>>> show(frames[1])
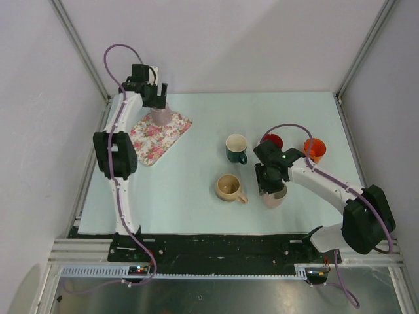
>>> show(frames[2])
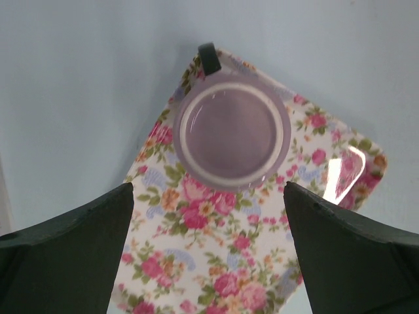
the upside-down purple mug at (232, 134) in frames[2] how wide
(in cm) Approximately 7.9 cm
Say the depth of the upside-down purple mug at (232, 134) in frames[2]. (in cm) Approximately 17.3 cm
